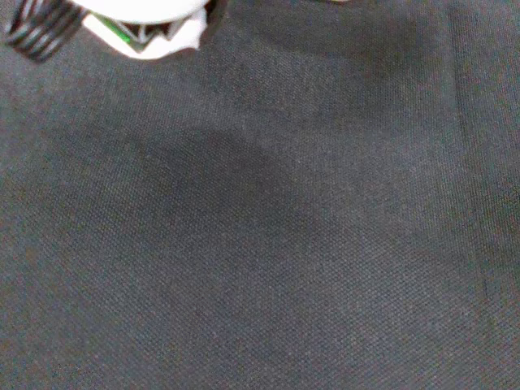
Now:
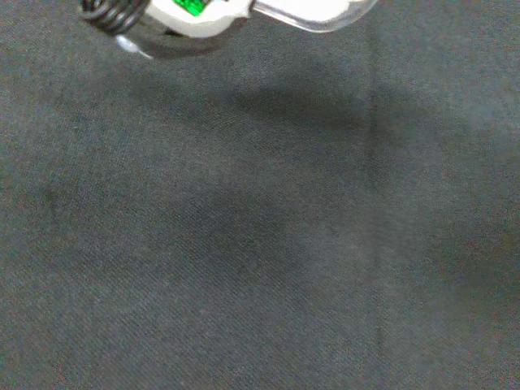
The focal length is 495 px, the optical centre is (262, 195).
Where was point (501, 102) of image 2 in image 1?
out of view
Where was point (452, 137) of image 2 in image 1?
out of view
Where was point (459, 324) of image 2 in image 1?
out of view
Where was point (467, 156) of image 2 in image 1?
out of view
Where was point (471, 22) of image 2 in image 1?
out of view
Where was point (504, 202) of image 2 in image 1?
out of view
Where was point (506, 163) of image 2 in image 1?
out of view
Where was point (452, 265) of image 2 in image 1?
out of view
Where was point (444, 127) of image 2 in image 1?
out of view
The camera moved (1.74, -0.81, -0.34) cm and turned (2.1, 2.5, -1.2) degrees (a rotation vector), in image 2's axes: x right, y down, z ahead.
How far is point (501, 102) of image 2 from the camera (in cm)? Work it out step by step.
Match in image 1: out of view, so can't triangulate
Depth: about 18.2 cm
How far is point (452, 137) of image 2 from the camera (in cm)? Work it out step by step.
Match in image 1: out of view, so can't triangulate
Depth: about 17.0 cm
